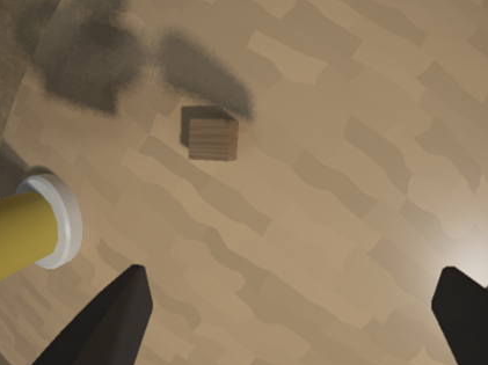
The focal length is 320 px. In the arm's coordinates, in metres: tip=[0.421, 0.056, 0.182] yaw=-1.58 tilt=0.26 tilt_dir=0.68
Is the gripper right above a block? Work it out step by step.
Block: at (213, 139)
Spot straight below the gripper: (312, 206)
Error right in the image ≈ -0.063 m
Error up in the image ≈ 0.044 m
Image right, in the arm's axes = (cos(yaw), sin(yaw)) = (cos(-1.58), sin(-1.58)) = (-0.009, -1.000)
Image up, in the arm's axes = (-sin(yaw), cos(yaw)) = (1.000, -0.009)
Move = error right * image right + error up * image up = -0.063 * (-0.009, -1.000) + 0.044 * (1.000, -0.009) = (0.045, 0.063) m
Goal = tip + move = (0.421, 0.056) + (0.045, 0.063) = (0.466, 0.119) m
Length of the move = sqrt(0.045^2 + 0.063^2) = 0.077 m
Lined up (within 0.02 m)? 0.077 >= 0.02, so no
